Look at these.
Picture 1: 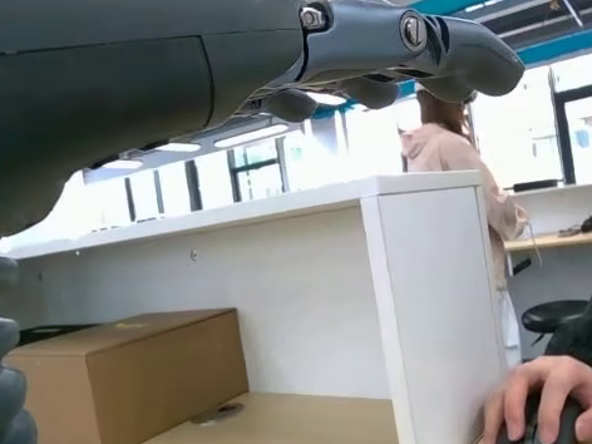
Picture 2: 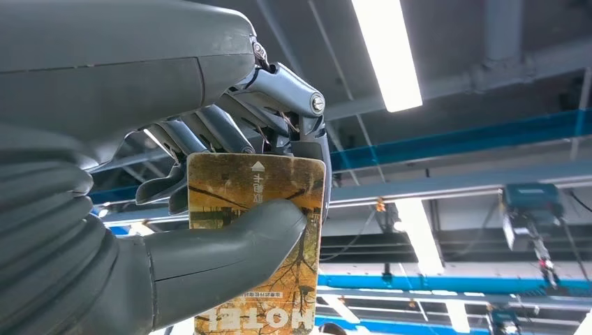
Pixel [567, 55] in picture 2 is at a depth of 1717 mm.
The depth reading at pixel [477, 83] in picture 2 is 1924 mm.
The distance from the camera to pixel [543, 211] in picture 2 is 1992 mm.
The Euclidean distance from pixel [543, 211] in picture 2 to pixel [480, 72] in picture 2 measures 1021 mm.
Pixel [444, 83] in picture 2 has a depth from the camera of 1996 mm.
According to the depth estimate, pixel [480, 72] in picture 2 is 1903 mm from the camera.
